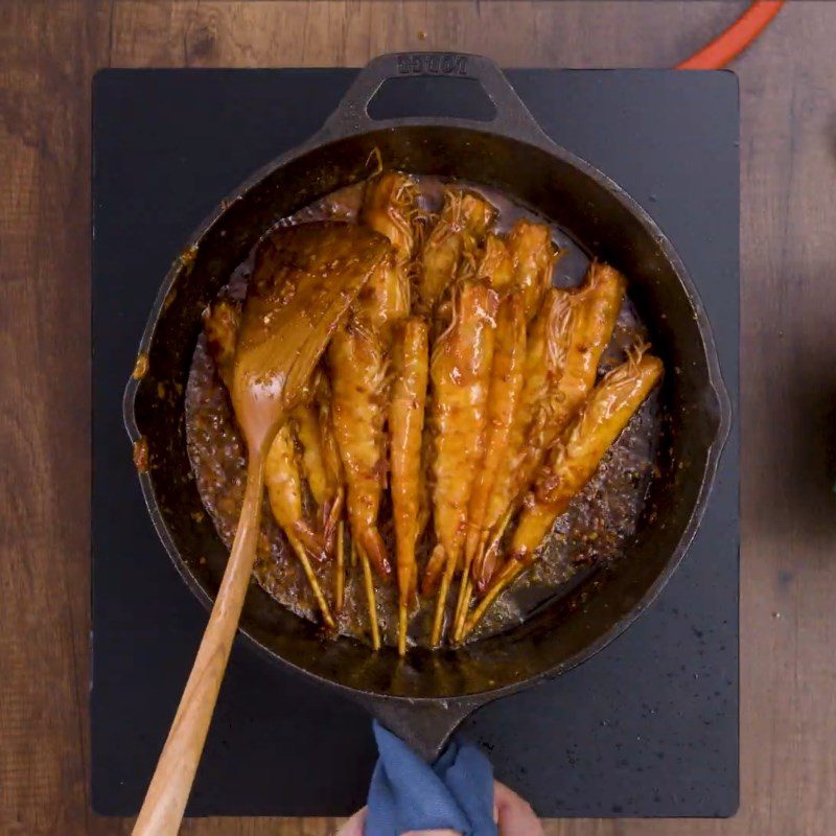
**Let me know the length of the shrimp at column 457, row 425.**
18.5 cm

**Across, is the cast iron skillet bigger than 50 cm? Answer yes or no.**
No

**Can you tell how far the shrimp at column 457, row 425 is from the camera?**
73.2 cm

